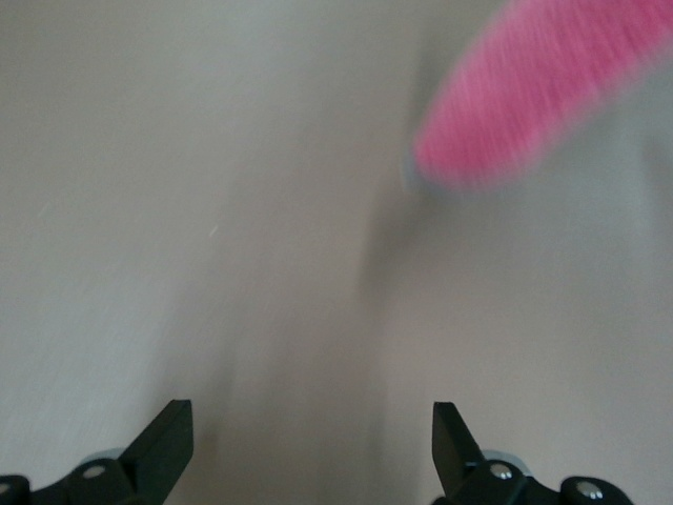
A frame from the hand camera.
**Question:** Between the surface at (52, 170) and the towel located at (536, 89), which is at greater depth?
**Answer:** The surface at (52, 170).

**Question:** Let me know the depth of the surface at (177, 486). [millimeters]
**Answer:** Roughly 197 mm from the viewpoint.

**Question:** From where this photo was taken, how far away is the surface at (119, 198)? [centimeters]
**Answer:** 23.0 cm, roughly.

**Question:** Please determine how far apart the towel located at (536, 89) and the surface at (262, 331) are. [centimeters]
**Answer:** Close to 18.8 cm.

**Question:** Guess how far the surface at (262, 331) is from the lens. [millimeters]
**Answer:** About 236 mm.

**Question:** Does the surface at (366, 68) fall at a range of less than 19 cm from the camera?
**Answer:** No

